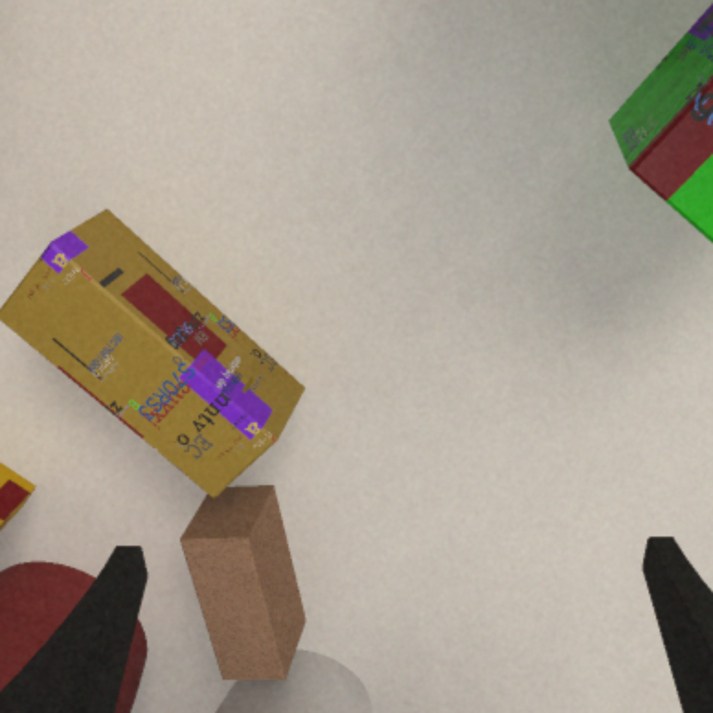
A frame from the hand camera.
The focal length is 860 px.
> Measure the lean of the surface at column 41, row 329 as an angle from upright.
approx. 90 deg
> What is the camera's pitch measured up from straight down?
approx. 27 deg
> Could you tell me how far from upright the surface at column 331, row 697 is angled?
approx. 8 deg
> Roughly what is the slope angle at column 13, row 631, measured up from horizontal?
approx. 85 deg
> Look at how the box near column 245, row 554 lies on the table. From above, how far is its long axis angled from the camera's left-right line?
approx. 81 deg
